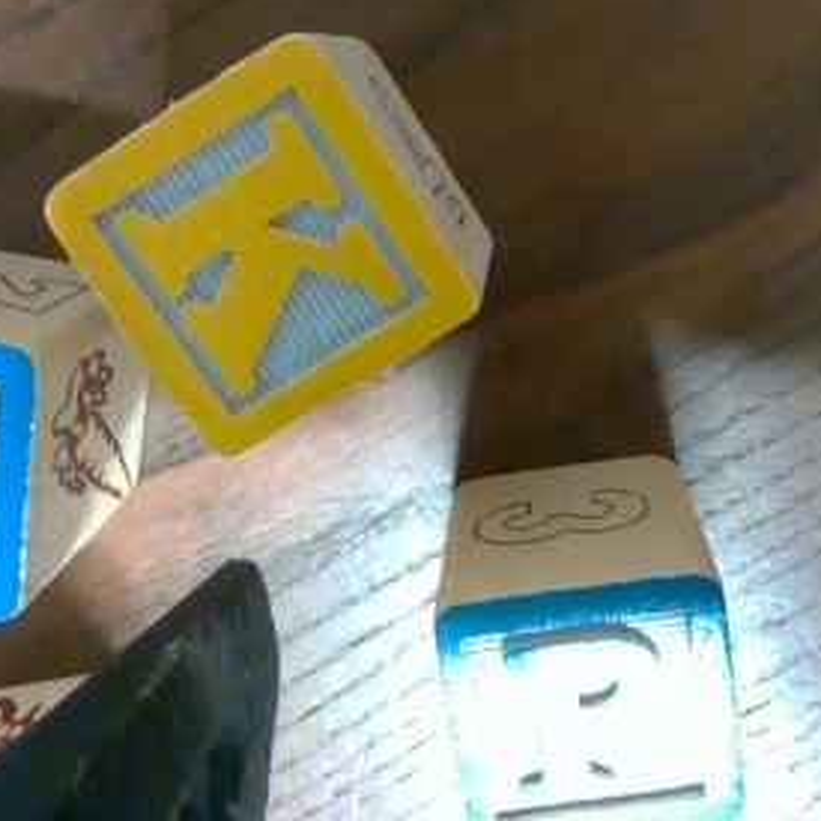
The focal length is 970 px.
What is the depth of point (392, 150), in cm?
8.7
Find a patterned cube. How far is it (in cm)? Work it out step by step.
Location: (577, 601)
Edges: (442, 659), (727, 633)
Size in pixels = √((727 − 442)² + (659 − 633)²) = 286 px
Real size ≈ 2.9 cm
Depth = focal length × real size / size in pixels = 970 × 2.9 / 286 = 9.8 cm
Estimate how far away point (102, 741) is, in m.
0.062
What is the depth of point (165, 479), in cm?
12.6
